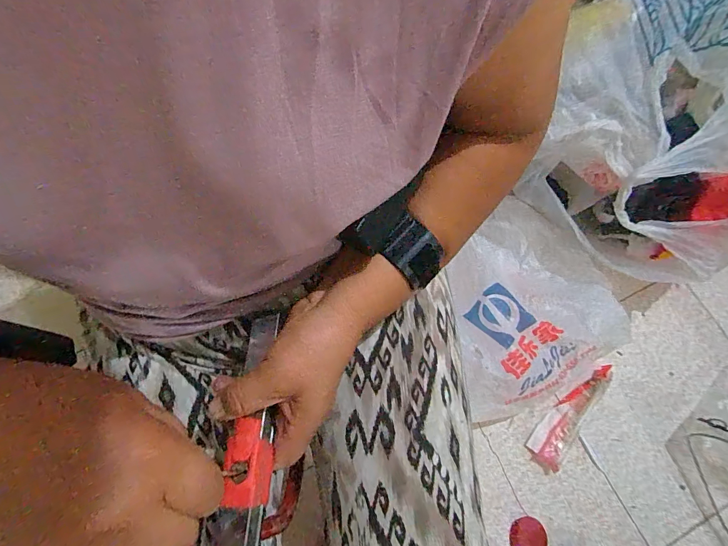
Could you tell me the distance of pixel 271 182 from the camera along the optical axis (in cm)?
19.2

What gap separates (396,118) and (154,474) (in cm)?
20.1

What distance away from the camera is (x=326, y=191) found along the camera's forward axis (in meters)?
0.208

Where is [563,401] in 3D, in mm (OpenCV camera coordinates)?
(392, 252, 755)

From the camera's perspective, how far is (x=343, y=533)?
0.957ft

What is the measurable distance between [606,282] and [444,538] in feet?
2.229

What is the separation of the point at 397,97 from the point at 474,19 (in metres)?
0.047

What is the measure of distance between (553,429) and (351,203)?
28.06 inches

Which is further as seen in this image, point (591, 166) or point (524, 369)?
point (591, 166)

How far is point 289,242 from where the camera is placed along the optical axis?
228mm

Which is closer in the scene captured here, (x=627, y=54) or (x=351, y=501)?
(x=351, y=501)

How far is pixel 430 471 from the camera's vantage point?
28.8 cm

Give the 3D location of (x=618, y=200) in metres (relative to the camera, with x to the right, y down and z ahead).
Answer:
(0.424, -0.120, 0.639)

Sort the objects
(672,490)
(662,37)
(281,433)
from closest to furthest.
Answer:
(281,433), (662,37), (672,490)

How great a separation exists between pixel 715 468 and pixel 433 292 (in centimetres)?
76.6

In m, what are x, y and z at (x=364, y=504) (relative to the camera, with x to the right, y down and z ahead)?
(0.001, 0.172, 0.285)

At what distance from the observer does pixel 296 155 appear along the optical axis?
0.188 m

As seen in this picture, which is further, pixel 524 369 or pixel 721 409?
pixel 721 409

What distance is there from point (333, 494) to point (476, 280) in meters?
0.509

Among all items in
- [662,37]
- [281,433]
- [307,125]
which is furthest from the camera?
[662,37]

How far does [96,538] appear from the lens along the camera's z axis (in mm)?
149

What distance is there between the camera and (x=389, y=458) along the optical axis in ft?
0.955

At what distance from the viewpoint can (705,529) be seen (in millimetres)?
701
